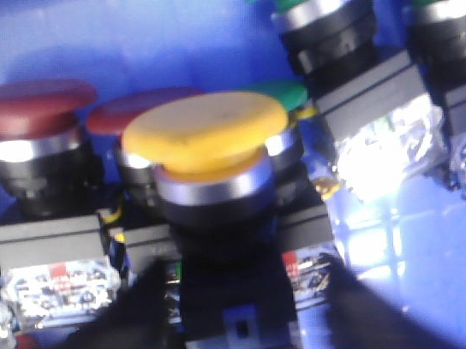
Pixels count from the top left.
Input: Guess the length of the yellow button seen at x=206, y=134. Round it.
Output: About 4 centimetres, I think.
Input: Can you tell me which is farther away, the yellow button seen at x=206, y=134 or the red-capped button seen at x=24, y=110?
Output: That would be the red-capped button.
